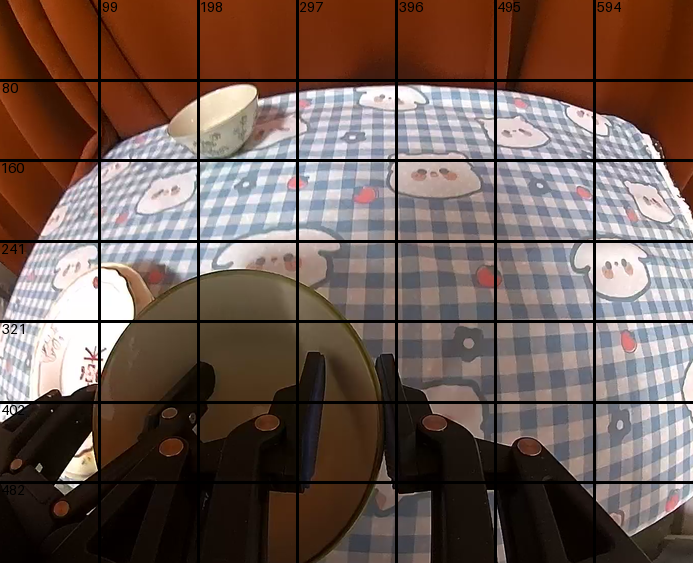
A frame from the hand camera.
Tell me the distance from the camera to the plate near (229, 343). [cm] approx. 14.3 cm
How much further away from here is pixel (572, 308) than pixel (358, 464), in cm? approx. 12.1 cm
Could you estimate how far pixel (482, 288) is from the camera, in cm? approx. 23.9 cm
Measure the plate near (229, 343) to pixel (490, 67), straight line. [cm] approx. 49.7 cm
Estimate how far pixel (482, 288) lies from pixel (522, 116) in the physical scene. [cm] approx. 32.3 cm
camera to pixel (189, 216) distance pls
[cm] approx. 32.5 cm
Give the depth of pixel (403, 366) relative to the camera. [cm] approx. 21.7 cm
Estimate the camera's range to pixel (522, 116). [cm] approx. 36.7 cm
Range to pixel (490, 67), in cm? approx. 35.4 cm
